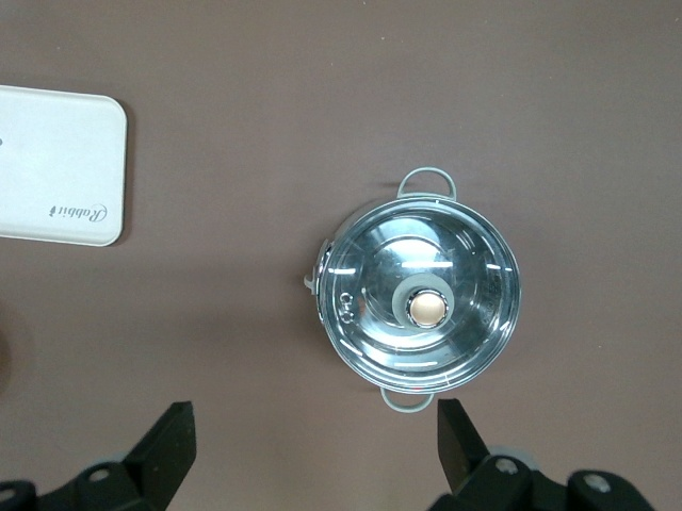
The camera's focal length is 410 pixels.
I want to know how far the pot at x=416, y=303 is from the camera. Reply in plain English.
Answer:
The distance between the lens and the pot at x=416, y=303 is 17.5 inches.
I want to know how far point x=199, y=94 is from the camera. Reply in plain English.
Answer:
The distance between the lens and point x=199, y=94 is 23.6 inches.
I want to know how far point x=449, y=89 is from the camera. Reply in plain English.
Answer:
The distance between the lens and point x=449, y=89 is 23.4 inches.
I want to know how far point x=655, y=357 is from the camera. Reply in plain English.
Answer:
The distance between the lens and point x=655, y=357 is 25.1 inches.
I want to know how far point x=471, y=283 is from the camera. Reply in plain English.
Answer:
The distance between the lens and point x=471, y=283 is 21.8 inches.
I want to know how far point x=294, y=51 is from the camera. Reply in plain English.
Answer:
The distance between the lens and point x=294, y=51 is 23.2 inches.
